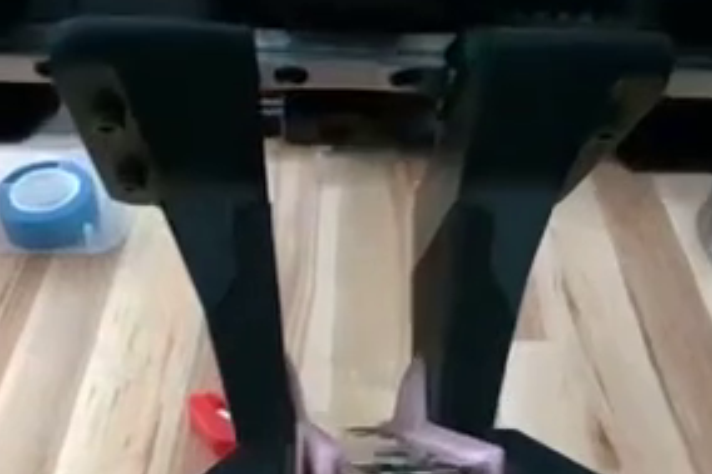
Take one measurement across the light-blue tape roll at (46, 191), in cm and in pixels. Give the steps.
Physical size ≈ 5.7 cm
Edge pixels: (47, 161), (47, 249)
Apparent size = 249 - 161 = 88 px
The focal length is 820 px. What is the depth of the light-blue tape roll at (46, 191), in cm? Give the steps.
Distance = focal length * physical size / apparent size = 820 * 5.7 / 88 = 53.1 cm
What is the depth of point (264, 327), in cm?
12.1
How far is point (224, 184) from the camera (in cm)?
12.2
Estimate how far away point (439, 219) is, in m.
0.135
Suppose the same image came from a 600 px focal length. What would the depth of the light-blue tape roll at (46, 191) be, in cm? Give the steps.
Distance = focal length * physical size / apparent size = 600 * 5.7 / 88 = 38.9 cm
